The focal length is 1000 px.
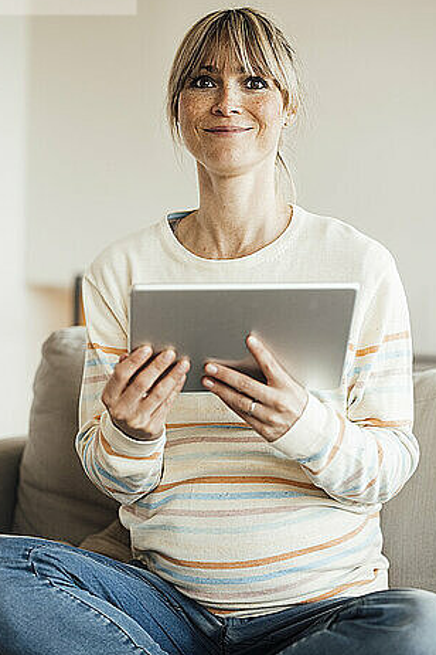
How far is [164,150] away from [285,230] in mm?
2490

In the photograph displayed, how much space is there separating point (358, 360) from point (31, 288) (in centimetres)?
287

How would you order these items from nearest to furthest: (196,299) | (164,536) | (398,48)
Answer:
(196,299)
(164,536)
(398,48)

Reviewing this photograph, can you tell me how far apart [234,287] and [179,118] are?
1.55 ft

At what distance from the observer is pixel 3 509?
186cm

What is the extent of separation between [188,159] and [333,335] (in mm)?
2803

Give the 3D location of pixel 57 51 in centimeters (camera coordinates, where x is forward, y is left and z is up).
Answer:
(398, 64, 109)

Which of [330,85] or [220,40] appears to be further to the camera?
[330,85]

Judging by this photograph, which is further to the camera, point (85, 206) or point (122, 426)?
point (85, 206)

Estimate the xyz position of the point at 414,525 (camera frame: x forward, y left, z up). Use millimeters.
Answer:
(1510, -295, -297)

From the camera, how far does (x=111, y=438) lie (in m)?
1.28

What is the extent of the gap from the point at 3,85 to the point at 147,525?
291 centimetres

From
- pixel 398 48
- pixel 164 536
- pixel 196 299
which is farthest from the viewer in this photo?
pixel 398 48

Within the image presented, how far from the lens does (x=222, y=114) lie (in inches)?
54.1

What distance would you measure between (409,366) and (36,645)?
1.97 ft

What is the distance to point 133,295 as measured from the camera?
3.58ft

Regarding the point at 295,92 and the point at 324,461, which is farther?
the point at 295,92

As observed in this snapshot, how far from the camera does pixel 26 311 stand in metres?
4.01

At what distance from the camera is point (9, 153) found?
12.9ft

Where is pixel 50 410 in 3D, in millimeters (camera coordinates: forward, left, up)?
(1812, 304, -150)

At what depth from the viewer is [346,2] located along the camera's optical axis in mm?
3529

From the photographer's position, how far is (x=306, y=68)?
3.53 meters

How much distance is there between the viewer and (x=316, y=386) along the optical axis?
3.89 ft
